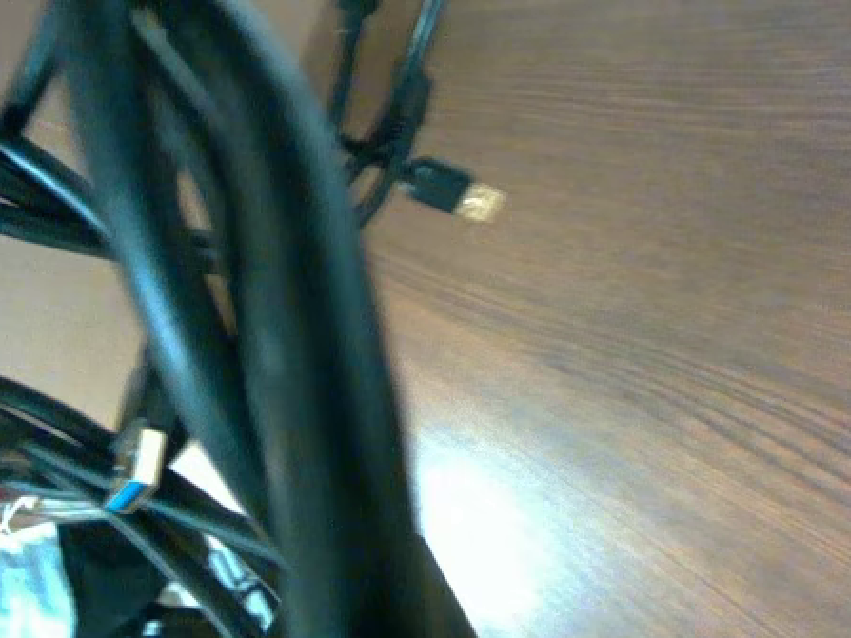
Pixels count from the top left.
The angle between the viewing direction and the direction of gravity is 51°.
